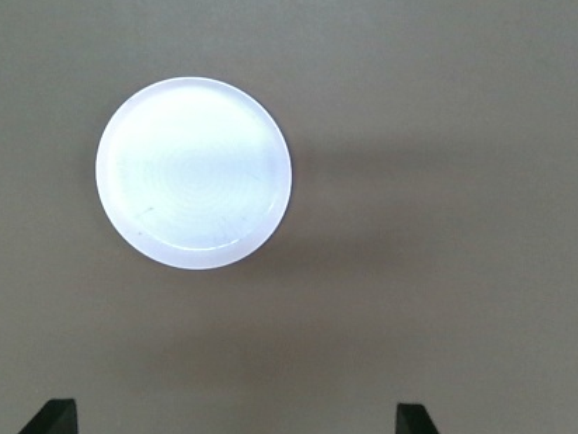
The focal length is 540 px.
Estimate the camera's range to the surface at <176, 162>. Give it in m. No need to be exact. -> 0.52 m
how far is it the surface at <396, 392> to the surface at <178, 215>
Give it in m. No need to be exact. -> 0.30 m
Depth estimate for the surface at <178, 215>, please. Give it in m. No need to be exact. -> 0.54 m
what depth is the surface at <474, 344> at
Give it in m. No need to be exact. -> 0.58 m
So how far away from us is the surface at <164, 333> in this picture? Give it in m. No need to be exact. -> 0.57 m
Estimate how far from the lens the surface at <401, 395> is. Give it in m. No need to be exact. -> 0.60 m
